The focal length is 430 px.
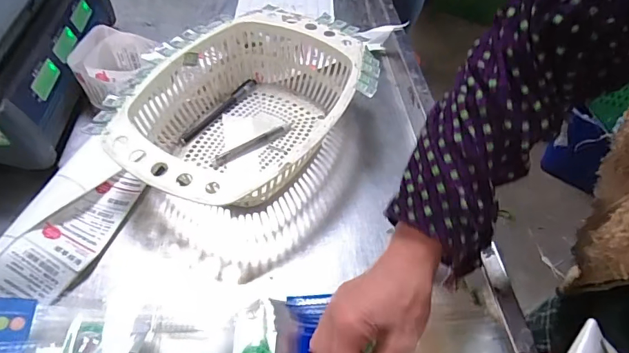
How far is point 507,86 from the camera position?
1.079 ft

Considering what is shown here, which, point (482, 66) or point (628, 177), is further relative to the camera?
point (482, 66)

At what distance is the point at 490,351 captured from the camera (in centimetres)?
38.7

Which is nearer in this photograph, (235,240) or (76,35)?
(235,240)

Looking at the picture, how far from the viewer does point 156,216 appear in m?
0.490

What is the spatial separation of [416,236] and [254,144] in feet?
0.888

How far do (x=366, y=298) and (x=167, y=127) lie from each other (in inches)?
13.00

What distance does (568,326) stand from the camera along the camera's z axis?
0.468 metres

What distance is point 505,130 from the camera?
13.23 inches

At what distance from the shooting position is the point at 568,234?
4.357ft

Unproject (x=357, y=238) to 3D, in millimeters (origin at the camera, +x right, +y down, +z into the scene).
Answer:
(47, 68, 477)

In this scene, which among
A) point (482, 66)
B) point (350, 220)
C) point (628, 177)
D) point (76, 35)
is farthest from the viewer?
point (76, 35)

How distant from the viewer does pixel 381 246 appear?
1.537ft

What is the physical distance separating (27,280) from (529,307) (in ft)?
4.396

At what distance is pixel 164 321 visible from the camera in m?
0.402

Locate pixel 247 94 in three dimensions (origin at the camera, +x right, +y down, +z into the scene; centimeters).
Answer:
(-9.2, -11.3, 59.8)

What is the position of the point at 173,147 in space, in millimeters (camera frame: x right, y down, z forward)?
(-172, -36, 527)

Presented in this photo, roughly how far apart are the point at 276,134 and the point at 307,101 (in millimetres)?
75

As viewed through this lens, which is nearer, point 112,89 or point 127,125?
point 127,125

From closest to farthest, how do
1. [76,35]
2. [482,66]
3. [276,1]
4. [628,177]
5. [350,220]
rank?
[628,177] → [482,66] → [350,220] → [76,35] → [276,1]

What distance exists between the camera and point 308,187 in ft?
1.724

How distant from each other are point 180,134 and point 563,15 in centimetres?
42.1

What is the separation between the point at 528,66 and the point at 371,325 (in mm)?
224
